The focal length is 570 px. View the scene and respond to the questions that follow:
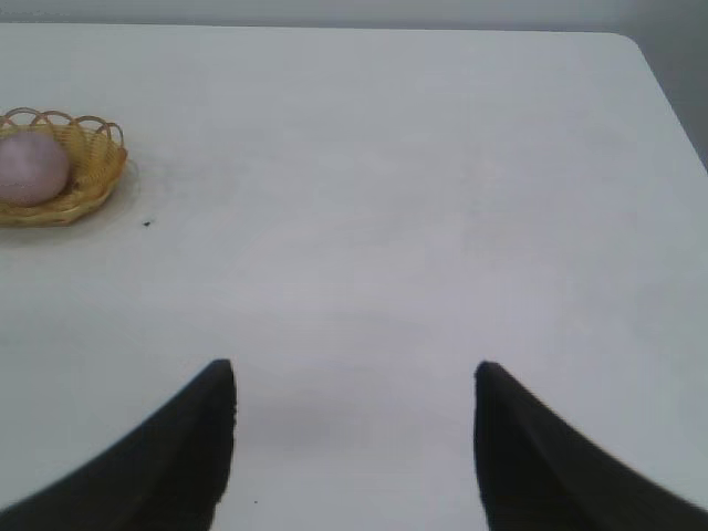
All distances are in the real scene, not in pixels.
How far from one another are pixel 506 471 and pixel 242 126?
0.46 m

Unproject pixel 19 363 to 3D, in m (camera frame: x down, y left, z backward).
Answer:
(0.071, 0.217, -0.367)

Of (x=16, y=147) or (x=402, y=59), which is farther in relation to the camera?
(x=402, y=59)

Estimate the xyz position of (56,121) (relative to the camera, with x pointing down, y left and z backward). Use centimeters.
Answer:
(-12.2, 27.6, -52.7)

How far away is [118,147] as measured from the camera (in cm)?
46.5

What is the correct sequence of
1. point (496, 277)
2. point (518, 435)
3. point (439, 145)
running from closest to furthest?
point (518, 435) < point (496, 277) < point (439, 145)

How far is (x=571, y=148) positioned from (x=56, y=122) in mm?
462

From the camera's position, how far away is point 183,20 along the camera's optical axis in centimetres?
68.1

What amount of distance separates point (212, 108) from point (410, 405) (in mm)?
343

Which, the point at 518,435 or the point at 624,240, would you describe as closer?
the point at 518,435

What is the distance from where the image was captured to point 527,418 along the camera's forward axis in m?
0.10

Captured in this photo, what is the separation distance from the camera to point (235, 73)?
0.57 m

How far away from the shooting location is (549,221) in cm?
43.6

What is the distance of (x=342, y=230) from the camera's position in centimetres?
43.4

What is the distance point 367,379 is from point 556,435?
268mm

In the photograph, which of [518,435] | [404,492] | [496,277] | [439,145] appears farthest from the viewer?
[439,145]

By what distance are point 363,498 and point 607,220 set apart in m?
0.28

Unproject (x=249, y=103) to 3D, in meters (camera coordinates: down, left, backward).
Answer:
(-0.142, 0.102, -0.539)

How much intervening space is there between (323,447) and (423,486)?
0.194 ft

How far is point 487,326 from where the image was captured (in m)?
0.38

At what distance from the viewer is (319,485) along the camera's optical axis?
31.2cm

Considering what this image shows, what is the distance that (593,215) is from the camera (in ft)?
1.44
